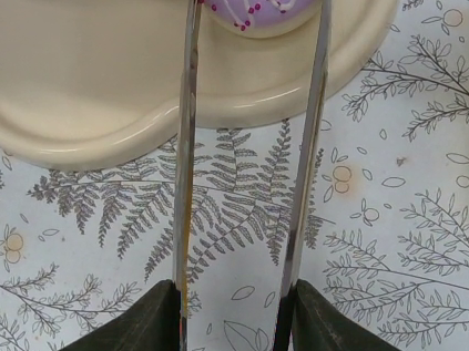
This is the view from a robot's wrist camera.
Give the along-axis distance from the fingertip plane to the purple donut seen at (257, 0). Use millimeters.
115
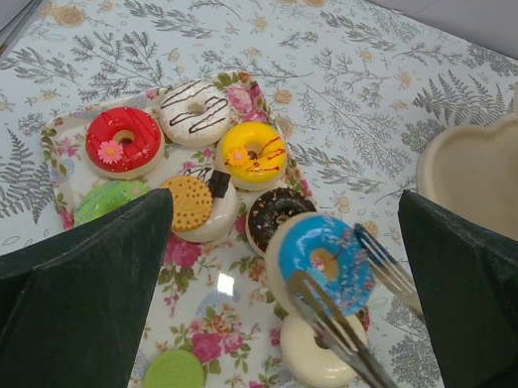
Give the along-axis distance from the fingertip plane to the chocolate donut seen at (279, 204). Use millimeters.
108
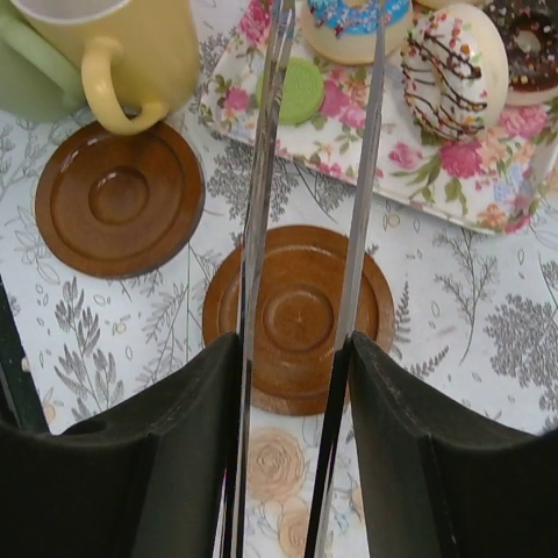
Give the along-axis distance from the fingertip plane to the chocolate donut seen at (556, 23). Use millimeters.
199
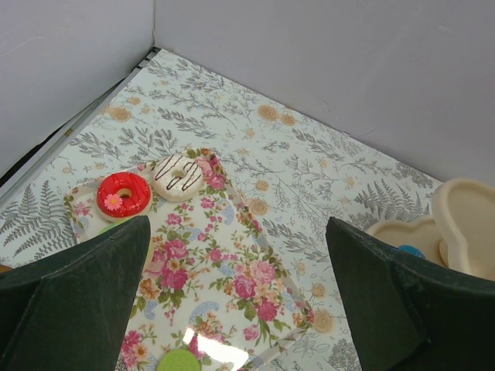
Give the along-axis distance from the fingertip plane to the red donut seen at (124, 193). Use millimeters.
155
